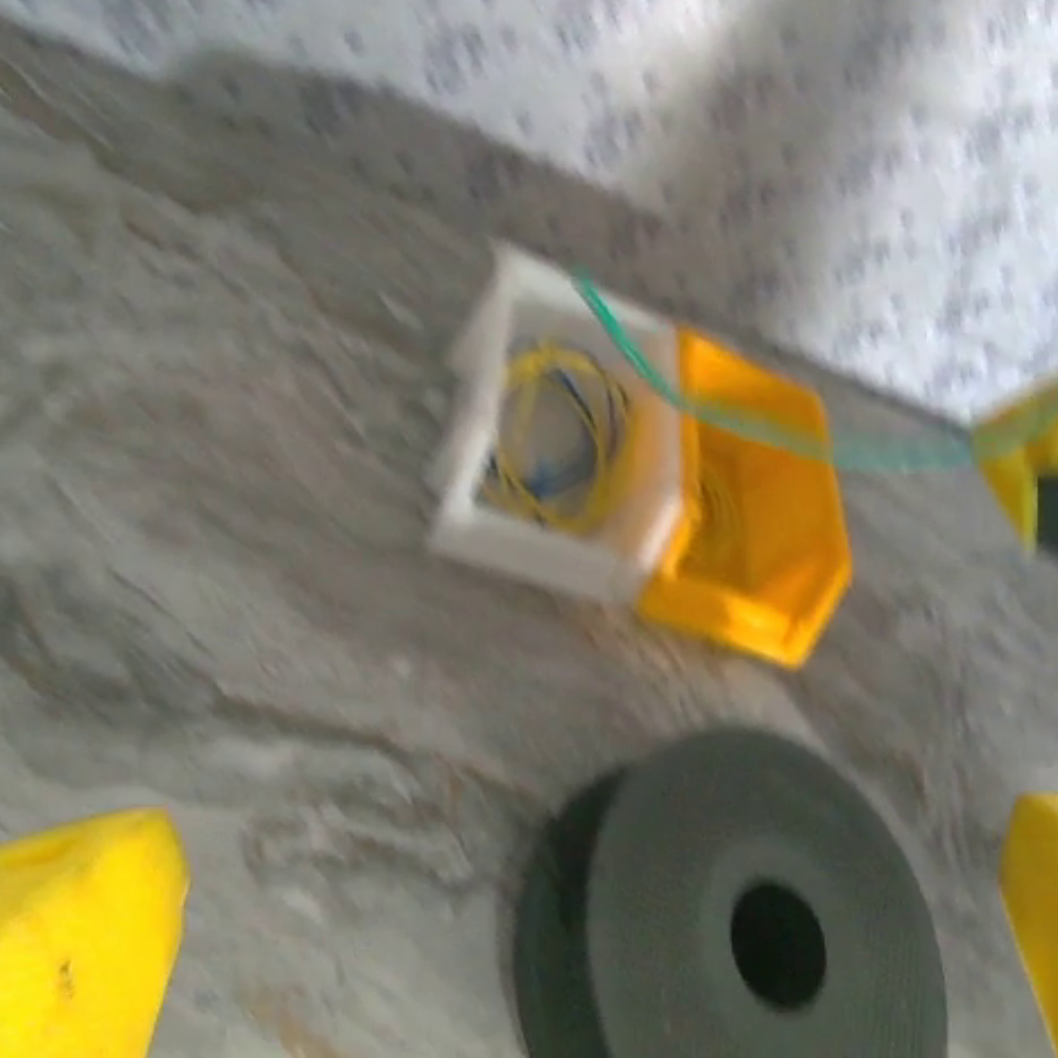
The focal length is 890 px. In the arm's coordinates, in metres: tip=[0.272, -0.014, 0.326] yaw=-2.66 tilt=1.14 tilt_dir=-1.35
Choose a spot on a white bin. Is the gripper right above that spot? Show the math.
White bin: at (542, 549)
Going straight down, the gripper lands at: (153, 1054)
Gap right in the picture ~ 0.126 m
Gap up in the picture ~ 0.232 m
Picture right, in the arm's axes = (cos(yaw), sin(yaw)) = (cos(-2.66), sin(-2.66)) = (-0.886, -0.463)
Picture up, in the arm's axes = (-sin(yaw), cos(yaw)) = (0.463, -0.886)
Move = gap right * picture right + gap up * picture up = 0.126 * (-0.886, -0.463) + 0.232 * (0.463, -0.886) = (-0.004, -0.264) m
New position = tip + move = (0.272, -0.014) + (-0.004, -0.264) = (0.268, -0.278) m
Distance to move = sqrt((-0.004)**2 + (-0.264)**2) = 0.264 m
Lined up (within 0.02 m)? 0.264 >= 0.02, so no
